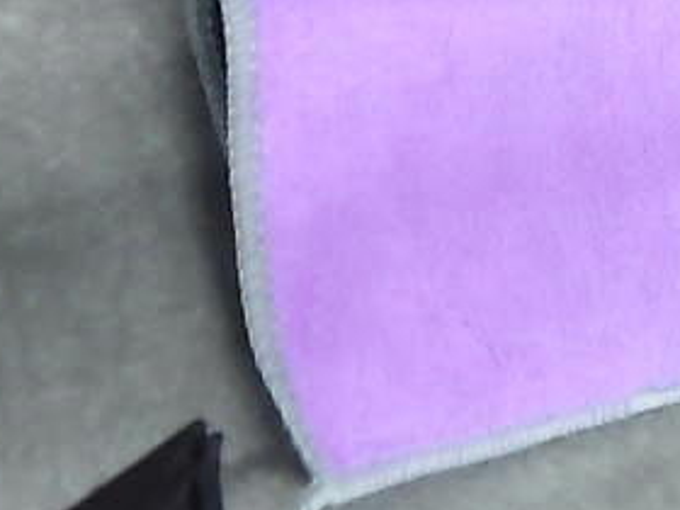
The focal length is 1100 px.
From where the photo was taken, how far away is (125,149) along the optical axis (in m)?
0.248

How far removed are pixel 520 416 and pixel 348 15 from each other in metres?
0.106

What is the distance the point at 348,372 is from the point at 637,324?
0.088m

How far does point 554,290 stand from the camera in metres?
0.280

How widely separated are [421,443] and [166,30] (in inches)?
4.40

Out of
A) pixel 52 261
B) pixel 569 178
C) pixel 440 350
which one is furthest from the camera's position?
pixel 569 178

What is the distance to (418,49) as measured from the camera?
0.258 metres

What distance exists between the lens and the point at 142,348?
243 mm

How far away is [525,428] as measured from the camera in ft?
0.894

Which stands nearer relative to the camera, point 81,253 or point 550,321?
point 81,253

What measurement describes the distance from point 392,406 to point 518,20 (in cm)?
10.2

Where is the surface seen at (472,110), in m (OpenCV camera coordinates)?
(0.033, -0.036, 0.269)

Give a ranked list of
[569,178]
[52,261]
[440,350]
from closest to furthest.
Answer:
[52,261], [440,350], [569,178]

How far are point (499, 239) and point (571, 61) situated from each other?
5.3 centimetres

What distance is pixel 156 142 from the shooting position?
25.1 centimetres

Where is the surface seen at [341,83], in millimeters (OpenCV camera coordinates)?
(0, -39, 249)

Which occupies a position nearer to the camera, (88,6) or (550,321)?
(88,6)

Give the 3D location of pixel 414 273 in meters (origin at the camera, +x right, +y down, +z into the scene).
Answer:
(0.017, 0.004, 0.261)

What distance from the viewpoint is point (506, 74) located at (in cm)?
27.4

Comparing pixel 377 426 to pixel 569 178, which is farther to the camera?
pixel 569 178

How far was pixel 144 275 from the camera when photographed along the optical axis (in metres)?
0.246

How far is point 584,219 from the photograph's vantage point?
0.939ft

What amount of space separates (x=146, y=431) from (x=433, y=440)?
6.5cm
